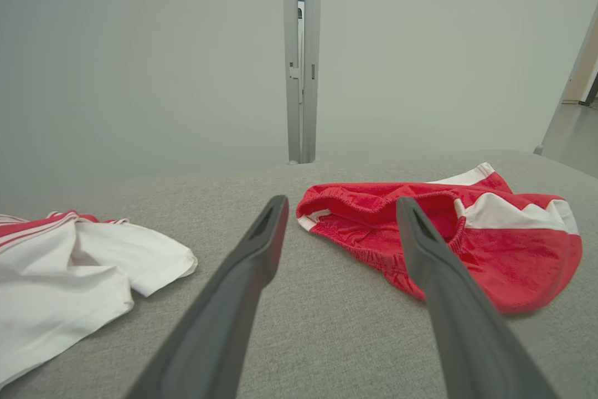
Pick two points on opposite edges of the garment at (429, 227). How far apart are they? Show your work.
Actual span ≈ 30.5 cm
Endpoints: (298, 207), (581, 251)
Apparent span = sqrt((581 - 298)^2 + (251 - 207)^2) = 286 px
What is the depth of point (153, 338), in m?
0.191
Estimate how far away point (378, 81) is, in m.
0.742
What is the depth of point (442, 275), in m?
0.072
